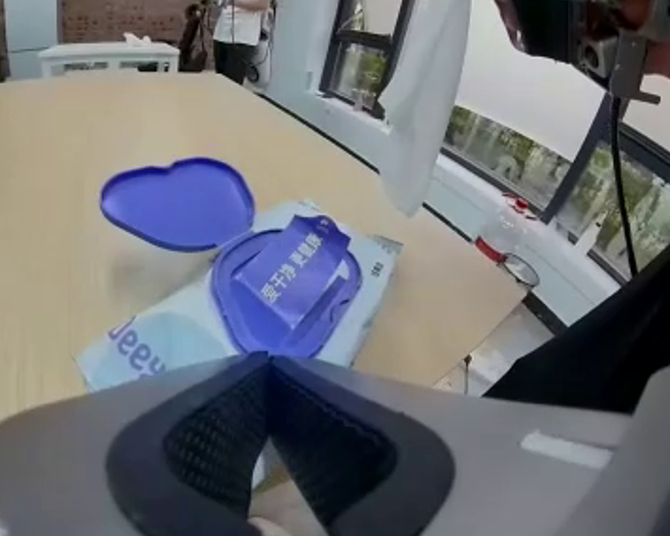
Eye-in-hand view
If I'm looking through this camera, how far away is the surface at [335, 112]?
102.2 inches.

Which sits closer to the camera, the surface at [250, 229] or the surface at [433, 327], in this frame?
The surface at [250, 229].

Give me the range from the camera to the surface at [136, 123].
13.9 inches.

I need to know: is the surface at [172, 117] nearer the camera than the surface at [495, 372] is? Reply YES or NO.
YES.

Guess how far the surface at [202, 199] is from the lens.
7.3 inches.

